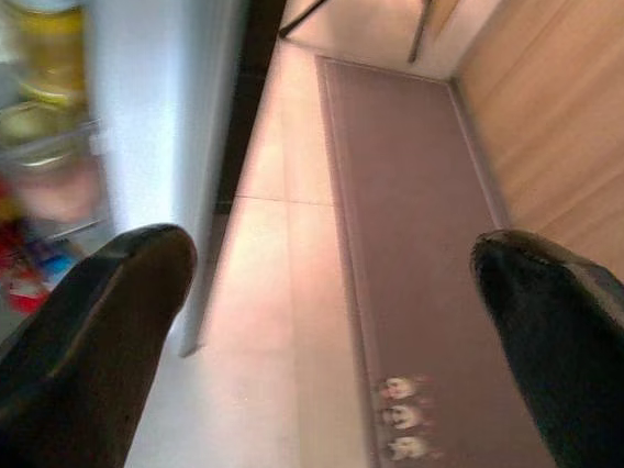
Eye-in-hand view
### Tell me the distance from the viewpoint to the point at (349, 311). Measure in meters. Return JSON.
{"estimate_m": 0.968}

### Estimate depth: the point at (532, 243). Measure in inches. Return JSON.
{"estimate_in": 3.4}

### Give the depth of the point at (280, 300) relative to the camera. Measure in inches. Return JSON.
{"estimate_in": 36.4}

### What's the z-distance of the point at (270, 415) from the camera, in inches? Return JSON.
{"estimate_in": 32.1}

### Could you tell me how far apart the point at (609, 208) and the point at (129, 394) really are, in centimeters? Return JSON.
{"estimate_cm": 110.5}

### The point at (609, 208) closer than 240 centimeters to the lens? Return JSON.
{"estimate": true}

